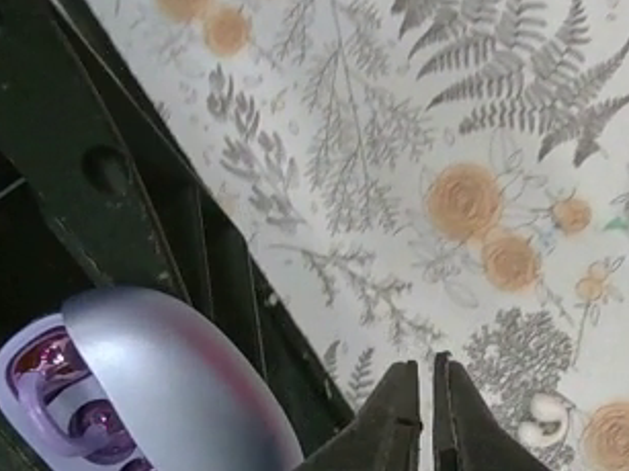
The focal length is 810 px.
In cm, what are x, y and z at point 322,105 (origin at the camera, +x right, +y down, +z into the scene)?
(0.6, -7.2, 45.8)

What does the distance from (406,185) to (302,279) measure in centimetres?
7.8

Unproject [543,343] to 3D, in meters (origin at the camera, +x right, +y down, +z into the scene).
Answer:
(0.117, 0.055, 0.397)

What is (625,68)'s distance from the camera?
1.298 ft

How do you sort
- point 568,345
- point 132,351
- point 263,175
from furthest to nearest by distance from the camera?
point 263,175 → point 568,345 → point 132,351

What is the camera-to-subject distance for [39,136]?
0.155 m

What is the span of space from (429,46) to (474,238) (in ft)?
0.356

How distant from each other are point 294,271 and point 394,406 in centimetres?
34.0

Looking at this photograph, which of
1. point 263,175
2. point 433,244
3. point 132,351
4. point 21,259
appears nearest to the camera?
point 132,351

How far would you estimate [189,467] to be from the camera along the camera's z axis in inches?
5.45

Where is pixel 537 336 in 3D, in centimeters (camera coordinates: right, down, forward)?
(11.4, 5.2, 39.8)

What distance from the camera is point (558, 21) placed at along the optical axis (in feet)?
1.351

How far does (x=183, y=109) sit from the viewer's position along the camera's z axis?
49.2cm

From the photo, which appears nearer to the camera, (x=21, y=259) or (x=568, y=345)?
(x=21, y=259)

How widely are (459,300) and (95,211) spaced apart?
0.283m

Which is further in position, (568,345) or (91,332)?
(568,345)

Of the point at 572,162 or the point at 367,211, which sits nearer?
the point at 572,162

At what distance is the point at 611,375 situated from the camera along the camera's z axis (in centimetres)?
38.2

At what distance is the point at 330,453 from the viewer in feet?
0.318

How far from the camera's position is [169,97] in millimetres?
497

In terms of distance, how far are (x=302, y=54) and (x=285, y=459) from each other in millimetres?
350

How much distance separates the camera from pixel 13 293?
20.1 cm

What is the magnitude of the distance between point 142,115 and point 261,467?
8.4 centimetres
